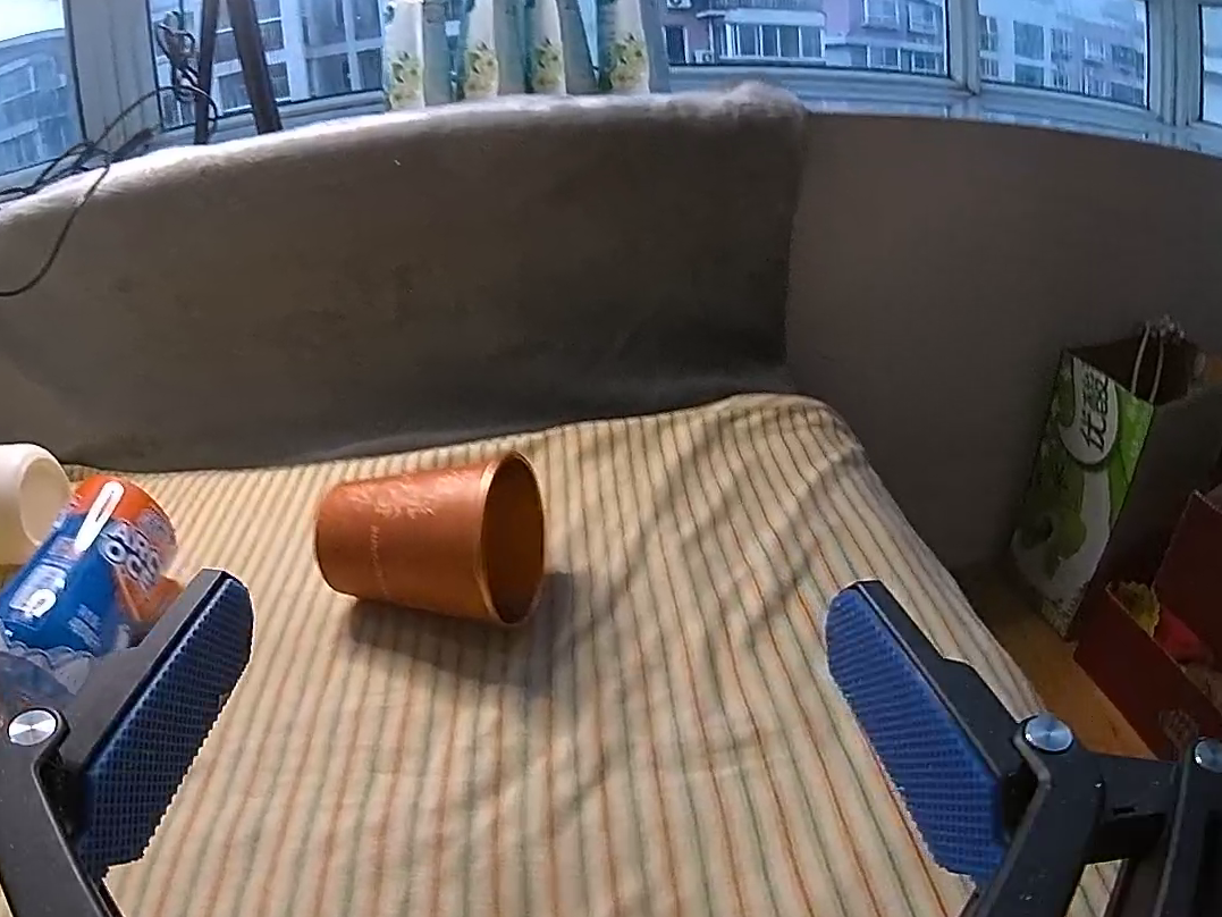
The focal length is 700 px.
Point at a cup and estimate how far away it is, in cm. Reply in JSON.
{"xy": [451, 539], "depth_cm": 25.4}
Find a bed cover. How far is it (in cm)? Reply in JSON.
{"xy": [451, 883], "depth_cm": 17.3}
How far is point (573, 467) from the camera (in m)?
0.378
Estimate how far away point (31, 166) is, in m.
0.921
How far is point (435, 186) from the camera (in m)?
0.416
